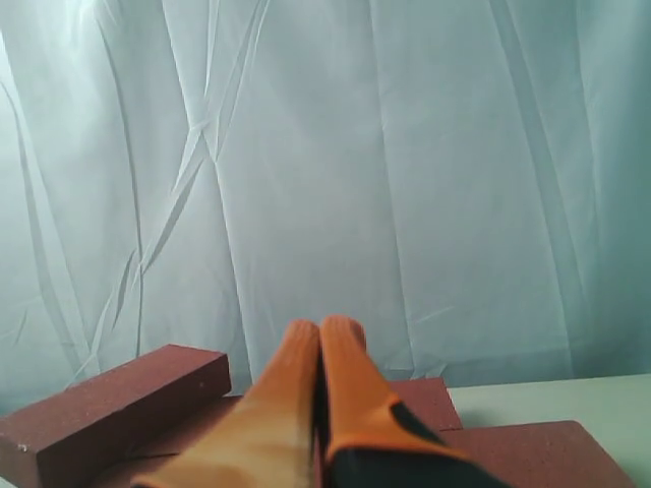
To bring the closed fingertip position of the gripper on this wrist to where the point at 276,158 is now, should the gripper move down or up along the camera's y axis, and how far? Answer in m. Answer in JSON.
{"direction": "up", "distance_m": 0.126}

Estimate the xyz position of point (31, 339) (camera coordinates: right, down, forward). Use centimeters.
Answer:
(-46.3, 18.4, 80.2)

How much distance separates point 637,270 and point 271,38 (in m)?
0.606

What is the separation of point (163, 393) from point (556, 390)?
49.2 cm

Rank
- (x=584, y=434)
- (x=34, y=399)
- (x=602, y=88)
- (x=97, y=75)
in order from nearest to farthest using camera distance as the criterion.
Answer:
(x=584, y=434), (x=602, y=88), (x=97, y=75), (x=34, y=399)

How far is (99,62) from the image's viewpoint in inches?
28.69

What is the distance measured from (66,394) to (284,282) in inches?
12.27

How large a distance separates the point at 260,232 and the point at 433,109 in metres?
0.304

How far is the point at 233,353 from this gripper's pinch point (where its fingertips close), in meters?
0.686

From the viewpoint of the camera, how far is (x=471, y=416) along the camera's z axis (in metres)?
0.620

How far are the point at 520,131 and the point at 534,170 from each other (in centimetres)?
5.7

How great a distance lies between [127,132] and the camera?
29.27 inches

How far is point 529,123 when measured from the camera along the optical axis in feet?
2.268

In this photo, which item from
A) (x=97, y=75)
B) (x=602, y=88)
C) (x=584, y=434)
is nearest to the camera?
(x=584, y=434)

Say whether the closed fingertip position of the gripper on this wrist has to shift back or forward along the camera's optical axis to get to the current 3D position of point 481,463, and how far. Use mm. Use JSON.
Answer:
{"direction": "forward", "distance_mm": 328}

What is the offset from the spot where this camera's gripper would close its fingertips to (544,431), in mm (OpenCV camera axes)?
(212, 168, 365)

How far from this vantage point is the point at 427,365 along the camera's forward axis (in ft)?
2.468

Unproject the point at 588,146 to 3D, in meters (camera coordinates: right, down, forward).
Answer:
(0.359, -0.103, 0.687)

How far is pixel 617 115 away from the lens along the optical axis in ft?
2.198

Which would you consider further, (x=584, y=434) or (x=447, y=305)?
(x=447, y=305)

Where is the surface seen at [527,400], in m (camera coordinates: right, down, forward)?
(0.259, 0.225, 0.643)

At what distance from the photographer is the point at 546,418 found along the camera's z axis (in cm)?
59.8

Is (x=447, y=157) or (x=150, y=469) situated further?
(x=447, y=157)

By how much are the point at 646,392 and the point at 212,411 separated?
53.2 centimetres

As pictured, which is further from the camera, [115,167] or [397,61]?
[115,167]

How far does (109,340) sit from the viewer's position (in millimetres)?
794

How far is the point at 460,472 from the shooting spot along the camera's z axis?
62 mm
